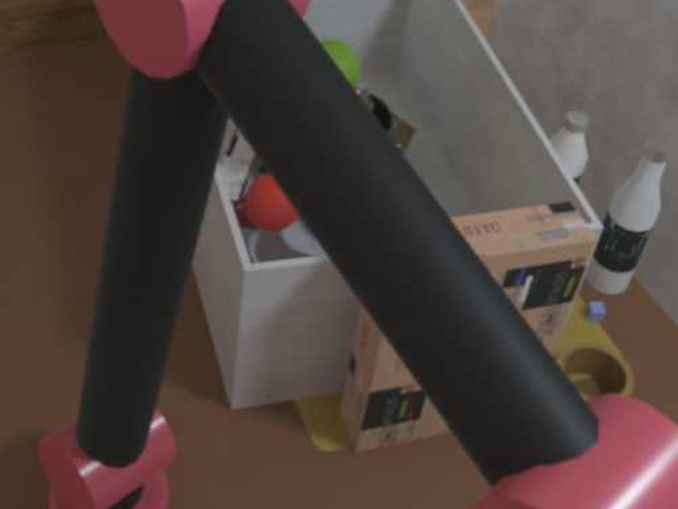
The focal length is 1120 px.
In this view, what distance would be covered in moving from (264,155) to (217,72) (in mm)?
52

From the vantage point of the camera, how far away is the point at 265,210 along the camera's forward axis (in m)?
1.27

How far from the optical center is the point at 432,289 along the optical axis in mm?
559

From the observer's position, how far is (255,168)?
4.835ft

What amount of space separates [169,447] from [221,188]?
272mm

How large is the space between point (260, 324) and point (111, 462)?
215 millimetres

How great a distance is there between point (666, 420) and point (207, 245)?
793 mm

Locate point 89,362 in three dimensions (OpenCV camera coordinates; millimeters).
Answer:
(-202, 87, 929)

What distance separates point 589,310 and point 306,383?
393 millimetres

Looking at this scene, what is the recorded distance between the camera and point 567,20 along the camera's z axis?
1.90 metres

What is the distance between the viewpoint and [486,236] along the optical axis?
1.07 metres

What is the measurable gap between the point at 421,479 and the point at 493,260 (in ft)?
0.94

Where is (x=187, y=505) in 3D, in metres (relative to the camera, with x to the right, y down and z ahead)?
(-0.154, 0.256, 1.160)

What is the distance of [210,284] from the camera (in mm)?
1290

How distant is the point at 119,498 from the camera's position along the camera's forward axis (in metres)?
1.06

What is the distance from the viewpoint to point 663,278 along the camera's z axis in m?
1.83

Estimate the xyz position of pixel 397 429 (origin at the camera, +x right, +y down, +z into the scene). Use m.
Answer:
(0.064, 0.191, 1.222)

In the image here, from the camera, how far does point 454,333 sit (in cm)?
55.3
